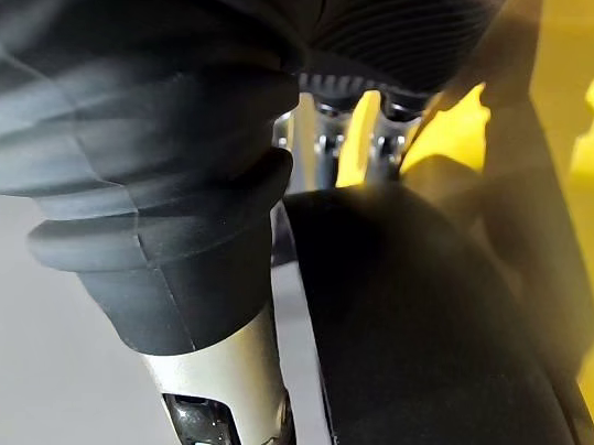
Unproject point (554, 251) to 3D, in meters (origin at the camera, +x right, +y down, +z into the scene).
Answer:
(0.089, 0.010, 0.118)

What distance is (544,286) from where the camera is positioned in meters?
0.123

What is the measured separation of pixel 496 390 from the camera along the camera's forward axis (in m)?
0.088

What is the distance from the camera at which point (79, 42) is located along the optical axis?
1.62 inches

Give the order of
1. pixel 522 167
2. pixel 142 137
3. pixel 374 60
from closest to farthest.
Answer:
pixel 142 137 < pixel 374 60 < pixel 522 167

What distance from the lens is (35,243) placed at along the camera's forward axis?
69mm

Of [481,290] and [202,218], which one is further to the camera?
[481,290]

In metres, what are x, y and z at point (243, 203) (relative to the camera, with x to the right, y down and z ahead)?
(-0.010, -0.004, 0.063)

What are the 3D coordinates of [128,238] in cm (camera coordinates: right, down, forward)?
(-3.1, 0.3, 6.1)

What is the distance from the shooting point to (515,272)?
0.436 ft

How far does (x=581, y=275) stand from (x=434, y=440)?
0.245 feet

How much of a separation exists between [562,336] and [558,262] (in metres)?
0.026

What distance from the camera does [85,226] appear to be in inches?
2.45

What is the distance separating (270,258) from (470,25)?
0.074 m

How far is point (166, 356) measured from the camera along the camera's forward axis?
3.15 inches

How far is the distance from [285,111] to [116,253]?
0.043m

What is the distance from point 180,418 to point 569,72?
154mm

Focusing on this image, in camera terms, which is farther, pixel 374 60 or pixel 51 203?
pixel 374 60

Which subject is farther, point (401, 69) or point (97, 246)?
point (401, 69)

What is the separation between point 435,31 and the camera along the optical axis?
81mm

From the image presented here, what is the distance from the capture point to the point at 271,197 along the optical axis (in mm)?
70

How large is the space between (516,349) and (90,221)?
114 millimetres

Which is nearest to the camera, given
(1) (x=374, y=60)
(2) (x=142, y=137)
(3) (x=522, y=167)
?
(2) (x=142, y=137)
